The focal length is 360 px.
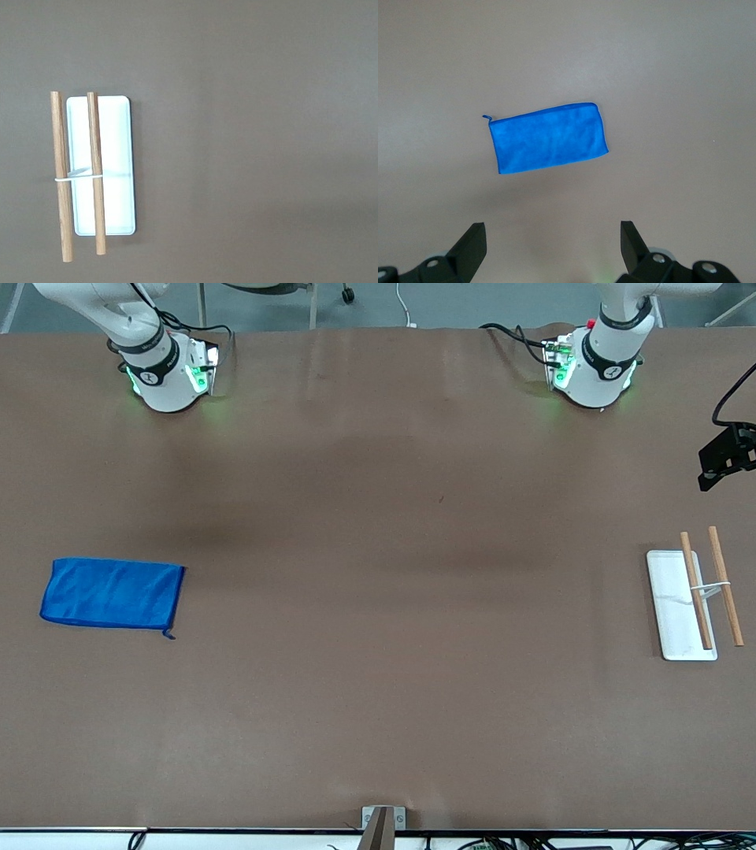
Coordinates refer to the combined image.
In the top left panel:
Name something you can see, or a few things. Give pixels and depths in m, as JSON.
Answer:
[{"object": "white base plate", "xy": [112, 198], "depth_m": 0.628}]

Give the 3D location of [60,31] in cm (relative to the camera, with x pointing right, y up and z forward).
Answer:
(-21.3, 18.2, 63.0)

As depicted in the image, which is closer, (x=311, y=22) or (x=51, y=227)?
(x=311, y=22)

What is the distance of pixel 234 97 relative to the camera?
61.5 centimetres

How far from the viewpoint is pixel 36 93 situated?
25.07 inches

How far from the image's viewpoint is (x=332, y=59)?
23.72 inches

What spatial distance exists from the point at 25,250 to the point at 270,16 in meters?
0.593

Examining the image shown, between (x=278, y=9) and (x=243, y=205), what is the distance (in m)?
0.336

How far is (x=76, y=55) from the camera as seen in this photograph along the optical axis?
63.0cm

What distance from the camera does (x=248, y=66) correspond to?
61.2 centimetres

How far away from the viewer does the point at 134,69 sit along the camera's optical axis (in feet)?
2.048

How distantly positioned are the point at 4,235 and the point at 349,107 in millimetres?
648

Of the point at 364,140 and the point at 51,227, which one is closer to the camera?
the point at 364,140

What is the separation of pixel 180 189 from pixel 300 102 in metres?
0.254

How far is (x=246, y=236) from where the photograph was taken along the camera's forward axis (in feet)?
2.042

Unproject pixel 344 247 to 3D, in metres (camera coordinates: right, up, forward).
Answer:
(0.280, -0.190, 0.612)

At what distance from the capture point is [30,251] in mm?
649
